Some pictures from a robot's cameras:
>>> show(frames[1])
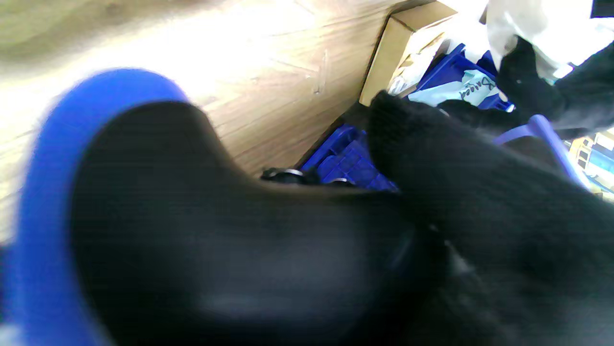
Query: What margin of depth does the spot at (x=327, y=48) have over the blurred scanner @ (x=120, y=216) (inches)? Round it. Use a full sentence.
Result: Depth-wise, the spot at (x=327, y=48) exceeds the blurred scanner @ (x=120, y=216) by 7 in.
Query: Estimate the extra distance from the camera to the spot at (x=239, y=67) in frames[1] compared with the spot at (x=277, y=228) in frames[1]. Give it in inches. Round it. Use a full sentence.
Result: The spot at (x=239, y=67) in frames[1] sits deeper in the scene than the spot at (x=277, y=228) in frames[1], by 5 in.
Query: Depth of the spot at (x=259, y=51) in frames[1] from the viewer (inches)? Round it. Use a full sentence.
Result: The camera is separated from the spot at (x=259, y=51) in frames[1] by 7 in.
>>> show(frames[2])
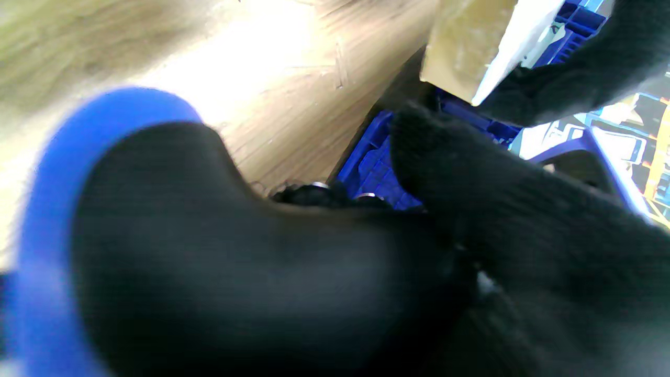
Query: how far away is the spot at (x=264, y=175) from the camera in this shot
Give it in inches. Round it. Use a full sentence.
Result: The image puts the spot at (x=264, y=175) at a depth of 10 in.
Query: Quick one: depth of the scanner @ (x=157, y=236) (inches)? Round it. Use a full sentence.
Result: The z-distance from the camera to the scanner @ (x=157, y=236) is 2 in.
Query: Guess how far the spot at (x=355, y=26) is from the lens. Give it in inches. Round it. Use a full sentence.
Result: The spot at (x=355, y=26) appears at a camera distance of 9 in.
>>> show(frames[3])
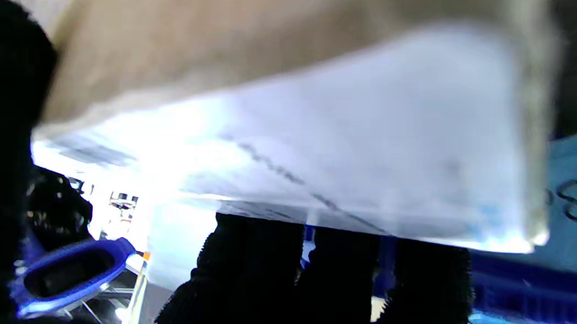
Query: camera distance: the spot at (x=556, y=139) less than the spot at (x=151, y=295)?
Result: Yes
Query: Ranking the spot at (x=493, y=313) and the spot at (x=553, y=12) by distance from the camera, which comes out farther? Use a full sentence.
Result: Of the spot at (x=493, y=313) and the spot at (x=553, y=12), the more remote from the camera is the spot at (x=493, y=313).
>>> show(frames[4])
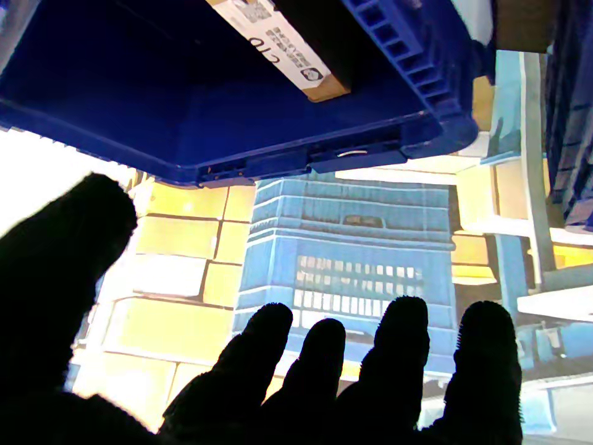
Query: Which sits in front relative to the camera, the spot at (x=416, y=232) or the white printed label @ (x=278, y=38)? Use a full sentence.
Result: From the camera's viewpoint, the closer of the spot at (x=416, y=232) and the white printed label @ (x=278, y=38) is the white printed label @ (x=278, y=38).
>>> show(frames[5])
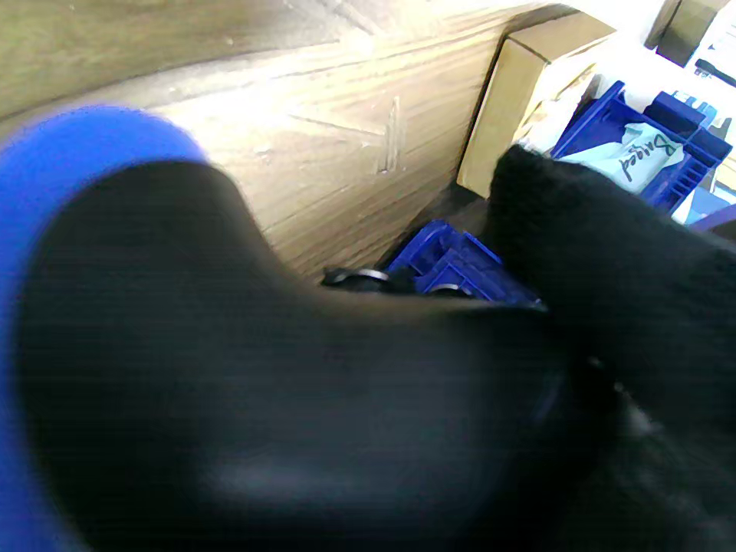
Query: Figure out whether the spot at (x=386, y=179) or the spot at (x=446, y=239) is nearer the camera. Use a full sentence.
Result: Out of the spot at (x=446, y=239) and the spot at (x=386, y=179), closest to the camera is the spot at (x=386, y=179).
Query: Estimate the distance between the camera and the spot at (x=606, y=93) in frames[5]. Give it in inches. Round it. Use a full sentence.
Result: The spot at (x=606, y=93) in frames[5] is at a depth of 16 in.
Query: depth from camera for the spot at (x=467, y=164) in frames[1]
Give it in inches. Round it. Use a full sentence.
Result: The camera depth at the spot at (x=467, y=164) in frames[1] is 2 in.
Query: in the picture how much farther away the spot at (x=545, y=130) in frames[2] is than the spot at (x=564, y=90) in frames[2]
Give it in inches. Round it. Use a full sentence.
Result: The range offset of the spot at (x=545, y=130) in frames[2] beyond the spot at (x=564, y=90) in frames[2] is 19 in.
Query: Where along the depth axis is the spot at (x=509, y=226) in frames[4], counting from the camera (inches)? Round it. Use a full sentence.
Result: From the lens, the spot at (x=509, y=226) in frames[4] is about 12 in away.
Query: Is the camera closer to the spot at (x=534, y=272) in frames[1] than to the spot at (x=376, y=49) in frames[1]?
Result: Yes
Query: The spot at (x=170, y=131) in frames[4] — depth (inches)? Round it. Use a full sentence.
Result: The range from the camera to the spot at (x=170, y=131) in frames[4] is 13 in.
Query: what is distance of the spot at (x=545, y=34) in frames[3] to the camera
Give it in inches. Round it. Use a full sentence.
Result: The camera is separated from the spot at (x=545, y=34) in frames[3] by 6 in.
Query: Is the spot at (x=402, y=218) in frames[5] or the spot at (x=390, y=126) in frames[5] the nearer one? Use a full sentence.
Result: Of the spot at (x=402, y=218) in frames[5] and the spot at (x=390, y=126) in frames[5], the camera is closer to the spot at (x=390, y=126) in frames[5].
